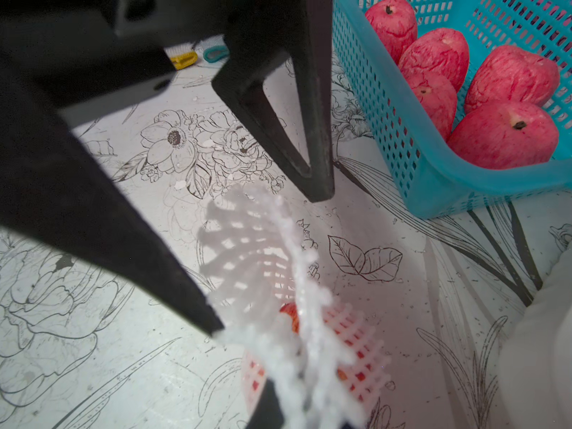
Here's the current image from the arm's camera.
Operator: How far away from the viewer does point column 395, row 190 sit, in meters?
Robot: Looks like 0.236 meters.
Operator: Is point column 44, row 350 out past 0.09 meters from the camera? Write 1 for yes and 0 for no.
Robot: 1
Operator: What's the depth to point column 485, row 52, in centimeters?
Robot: Somewhere near 31.1 centimeters.
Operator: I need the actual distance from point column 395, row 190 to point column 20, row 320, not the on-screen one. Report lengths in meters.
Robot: Around 0.337 meters, point to point.
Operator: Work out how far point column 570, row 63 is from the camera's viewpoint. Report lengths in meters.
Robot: 0.229 meters, roughly.
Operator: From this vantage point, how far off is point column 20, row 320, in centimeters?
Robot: Maybe 20.6 centimeters.
